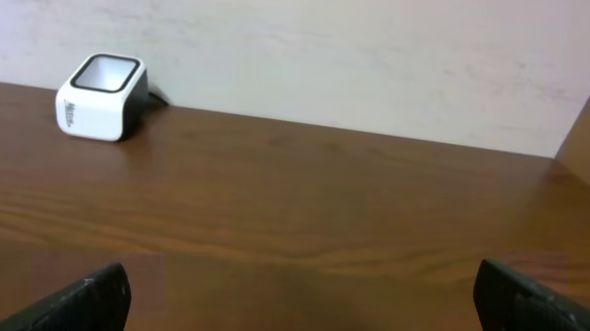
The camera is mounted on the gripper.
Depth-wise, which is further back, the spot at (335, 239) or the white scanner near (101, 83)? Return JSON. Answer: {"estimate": "white scanner near (101, 83)"}
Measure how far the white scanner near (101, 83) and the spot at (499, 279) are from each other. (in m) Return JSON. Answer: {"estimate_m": 0.510}
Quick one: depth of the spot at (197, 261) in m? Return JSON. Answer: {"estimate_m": 0.302}
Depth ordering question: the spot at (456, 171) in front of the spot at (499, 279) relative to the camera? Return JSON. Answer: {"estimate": false}
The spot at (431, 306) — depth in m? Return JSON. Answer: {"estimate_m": 0.294}
